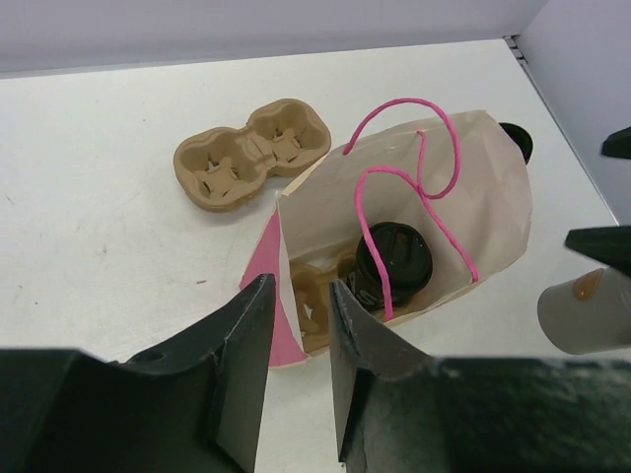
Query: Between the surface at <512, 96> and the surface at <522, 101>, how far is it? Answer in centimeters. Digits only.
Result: 2.2
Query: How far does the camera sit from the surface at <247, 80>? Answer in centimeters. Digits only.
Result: 62.2
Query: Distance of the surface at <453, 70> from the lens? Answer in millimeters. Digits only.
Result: 736
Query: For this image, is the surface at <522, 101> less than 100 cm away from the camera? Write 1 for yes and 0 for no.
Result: 1
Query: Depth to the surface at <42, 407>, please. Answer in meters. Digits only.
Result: 0.031
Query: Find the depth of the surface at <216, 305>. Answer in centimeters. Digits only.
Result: 48.5
